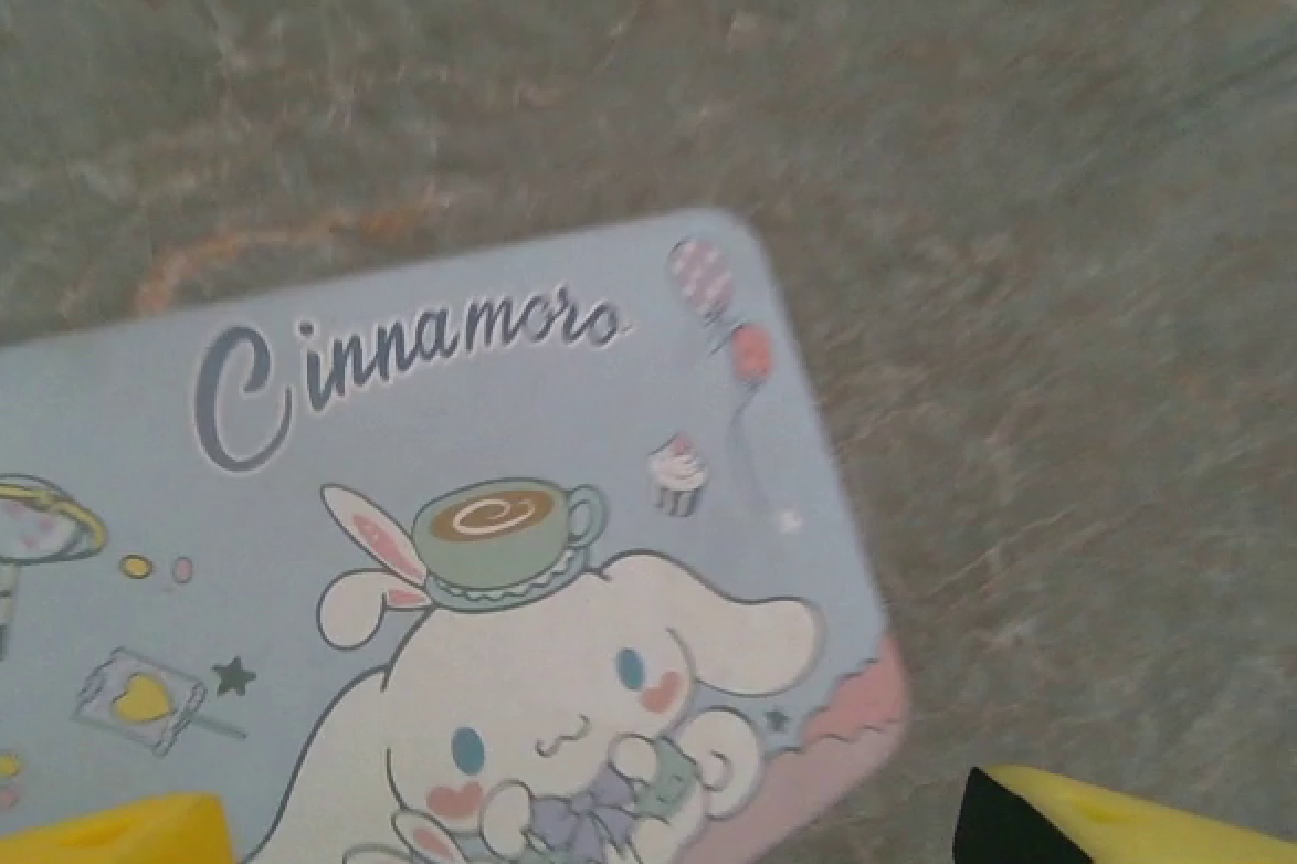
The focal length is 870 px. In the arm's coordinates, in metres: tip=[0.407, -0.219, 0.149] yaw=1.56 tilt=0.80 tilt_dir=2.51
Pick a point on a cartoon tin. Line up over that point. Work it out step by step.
Cartoon tin: at (389, 602)
Spot straight below the gripper: (414, 757)
Offset right in the picture ≈ -0.005 m
Offset up in the picture ≈ 0.025 m
Picture right, in the arm's axes = (cos(yaw), sin(yaw)) = (cos(1.56), sin(1.56)) = (0.011, 1.000)
Picture up, in the arm's axes = (-sin(yaw), cos(yaw)) = (-1.000, 0.011)
Move = offset right · picture right + offset up · picture up = -0.005 · (0.011, 1.000) + 0.025 · (-1.000, 0.011) = (-0.025, -0.005) m
Target = tip + move = (0.407, -0.219) + (-0.025, -0.005) = (0.382, -0.224) m
Distance to move = √((-0.025)² + (-0.005)²) = 0.025 m
Lined up to begin with (within 0.02 m)? 0.025 ≥ 0.02, so no
